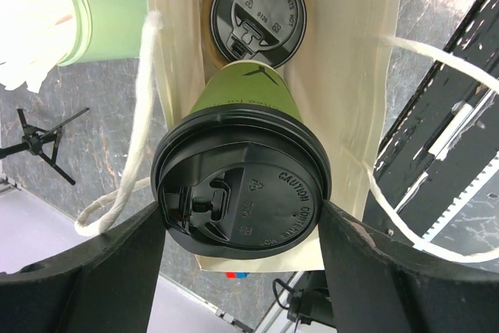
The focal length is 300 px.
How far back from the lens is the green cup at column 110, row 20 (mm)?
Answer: The camera is 366 millimetres from the green cup at column 110, row 20.
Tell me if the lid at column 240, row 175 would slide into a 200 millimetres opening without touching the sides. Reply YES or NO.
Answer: YES
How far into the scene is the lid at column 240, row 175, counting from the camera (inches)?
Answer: It's about 5.1 inches away.
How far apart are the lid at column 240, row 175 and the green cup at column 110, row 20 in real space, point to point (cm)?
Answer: Somewhere around 34.1 centimetres.
